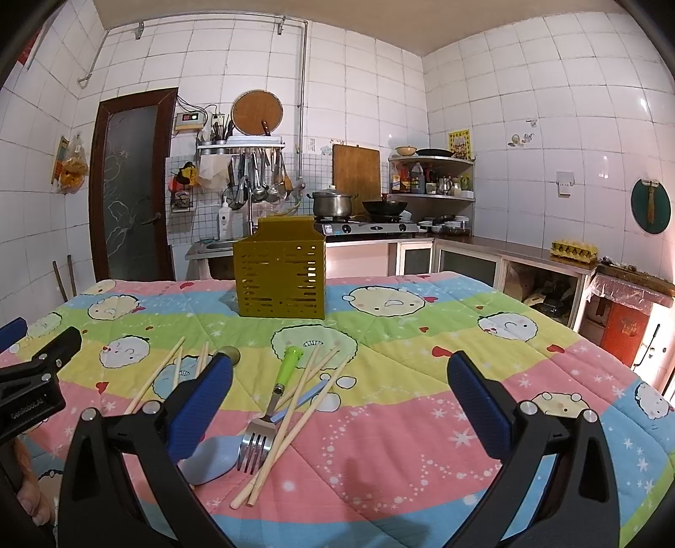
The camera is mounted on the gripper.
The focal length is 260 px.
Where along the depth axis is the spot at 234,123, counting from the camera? Estimated at 145.7 cm.
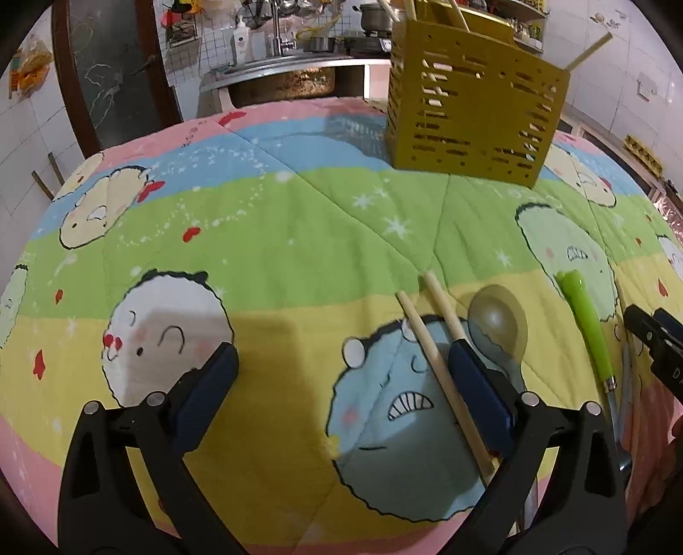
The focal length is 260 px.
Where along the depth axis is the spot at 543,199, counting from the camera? Estimated at 19.0 cm.
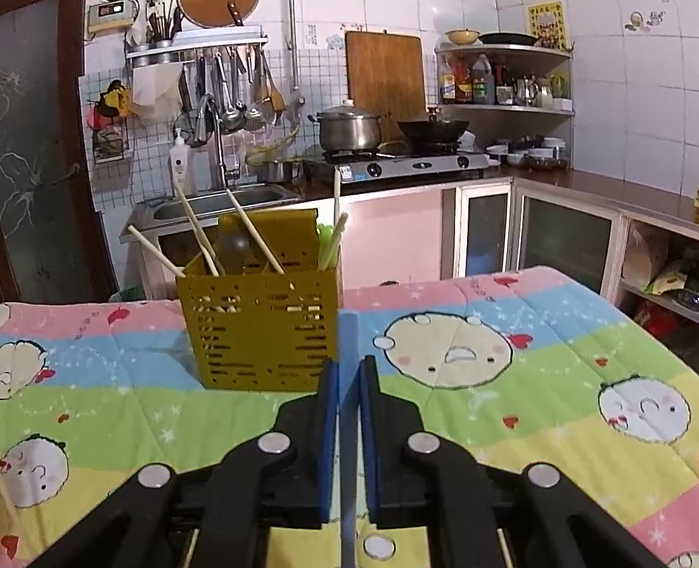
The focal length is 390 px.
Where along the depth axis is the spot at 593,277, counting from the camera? Estimated at 131.8 cm.
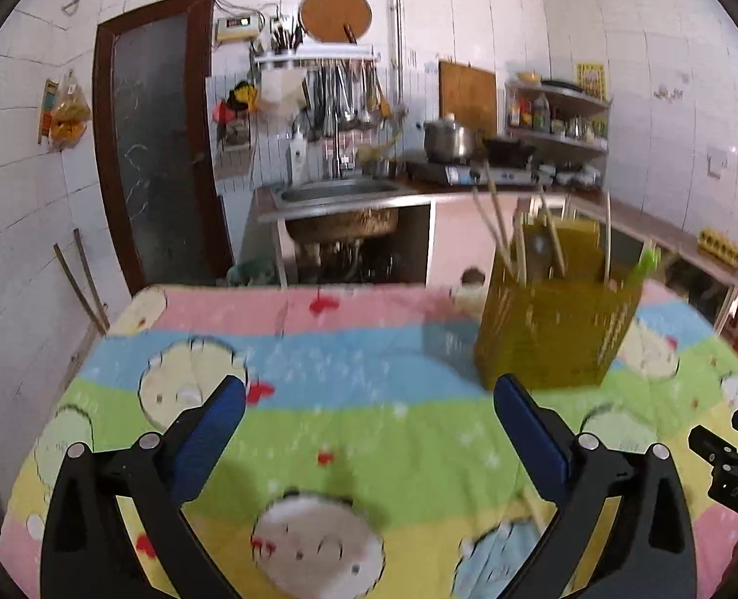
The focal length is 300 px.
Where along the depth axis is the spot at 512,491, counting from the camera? Estimated at 18.9 cm.
